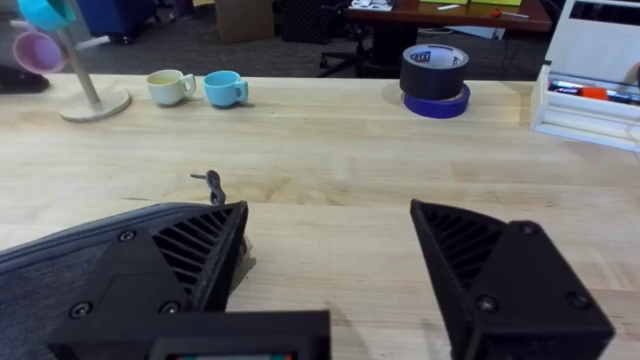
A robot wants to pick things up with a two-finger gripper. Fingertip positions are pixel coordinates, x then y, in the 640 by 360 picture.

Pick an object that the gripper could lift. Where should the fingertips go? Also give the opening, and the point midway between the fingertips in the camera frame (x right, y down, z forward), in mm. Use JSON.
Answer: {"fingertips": [[201, 208], [238, 198]], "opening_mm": 34, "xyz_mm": [-96, 26, 334]}

